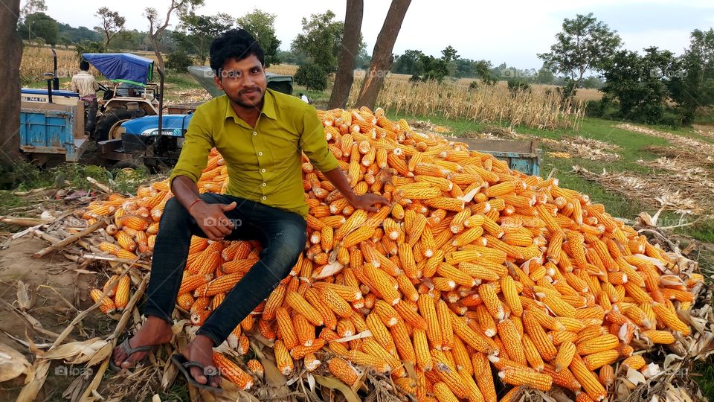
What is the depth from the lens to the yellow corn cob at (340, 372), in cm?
259.6
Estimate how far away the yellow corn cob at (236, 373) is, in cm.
252.0
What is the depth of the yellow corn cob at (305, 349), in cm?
266.0
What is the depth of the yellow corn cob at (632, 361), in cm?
279.5
